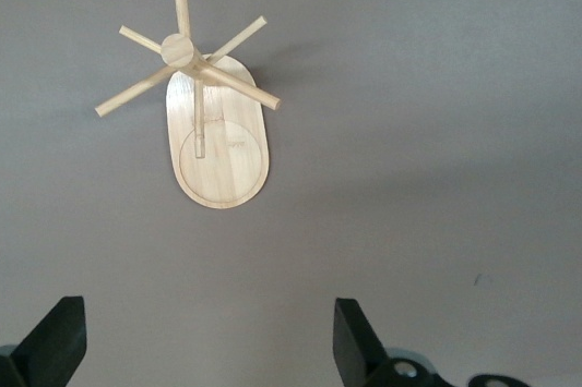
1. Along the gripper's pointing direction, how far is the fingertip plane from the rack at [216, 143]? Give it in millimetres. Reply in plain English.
For the fingertips to be even with the rack at [216, 143], the arm must advance 445 mm.
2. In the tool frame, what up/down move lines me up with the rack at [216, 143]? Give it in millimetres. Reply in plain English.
In the gripper's frame, the vertical correction needed to align with the rack at [216, 143] is 53 mm up.
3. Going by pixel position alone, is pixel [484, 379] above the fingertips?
No.
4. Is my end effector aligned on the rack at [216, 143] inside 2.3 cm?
no
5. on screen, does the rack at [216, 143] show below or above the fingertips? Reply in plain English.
In the image, the rack at [216, 143] is above the fingertips.
